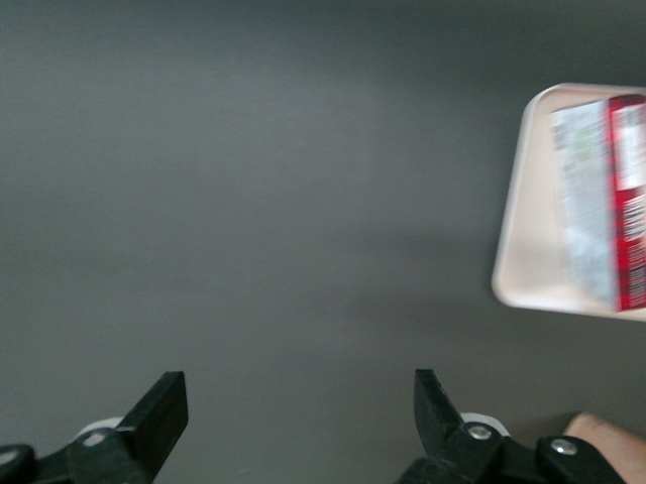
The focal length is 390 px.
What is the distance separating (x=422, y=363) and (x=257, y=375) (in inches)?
9.25

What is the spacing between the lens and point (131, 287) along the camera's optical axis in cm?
55.5

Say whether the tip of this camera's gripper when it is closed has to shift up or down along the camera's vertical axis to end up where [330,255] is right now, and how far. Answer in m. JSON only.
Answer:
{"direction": "up", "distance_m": 0.041}

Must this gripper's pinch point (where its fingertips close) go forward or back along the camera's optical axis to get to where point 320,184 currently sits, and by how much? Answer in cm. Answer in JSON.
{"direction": "forward", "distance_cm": 33.2}

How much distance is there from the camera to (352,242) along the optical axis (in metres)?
0.509

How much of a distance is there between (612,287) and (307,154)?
371mm

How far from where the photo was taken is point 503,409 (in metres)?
0.542

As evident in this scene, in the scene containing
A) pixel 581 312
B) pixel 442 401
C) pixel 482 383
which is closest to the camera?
pixel 442 401

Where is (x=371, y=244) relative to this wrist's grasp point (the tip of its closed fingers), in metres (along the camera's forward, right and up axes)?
(0.344, 0.072, 0.056)

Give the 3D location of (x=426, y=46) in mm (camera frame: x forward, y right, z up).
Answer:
(449, 116, 231)

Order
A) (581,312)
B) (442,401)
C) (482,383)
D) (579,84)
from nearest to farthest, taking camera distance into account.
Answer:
(442,401) < (579,84) < (581,312) < (482,383)

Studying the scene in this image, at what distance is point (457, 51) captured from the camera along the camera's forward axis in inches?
17.60

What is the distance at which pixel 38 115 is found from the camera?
1.670 ft

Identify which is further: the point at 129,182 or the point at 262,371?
the point at 262,371

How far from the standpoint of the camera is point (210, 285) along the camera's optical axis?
21.38 inches

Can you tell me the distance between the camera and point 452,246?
1.633 feet

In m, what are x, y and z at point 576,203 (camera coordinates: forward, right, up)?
(0.461, 0.298, 0.052)

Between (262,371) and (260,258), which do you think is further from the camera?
(262,371)

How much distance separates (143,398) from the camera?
12.5 cm

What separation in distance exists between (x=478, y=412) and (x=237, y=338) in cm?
35.6

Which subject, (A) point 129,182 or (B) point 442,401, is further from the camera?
(A) point 129,182

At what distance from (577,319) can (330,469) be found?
1.351 ft

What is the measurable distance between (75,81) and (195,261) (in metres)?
0.273

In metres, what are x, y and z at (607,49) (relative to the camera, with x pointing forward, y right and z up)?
(0.432, 0.312, 0.219)

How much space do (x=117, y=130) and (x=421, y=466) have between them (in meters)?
0.549

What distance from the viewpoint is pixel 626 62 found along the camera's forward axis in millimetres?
433

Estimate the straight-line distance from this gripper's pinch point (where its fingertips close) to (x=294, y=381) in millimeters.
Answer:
426
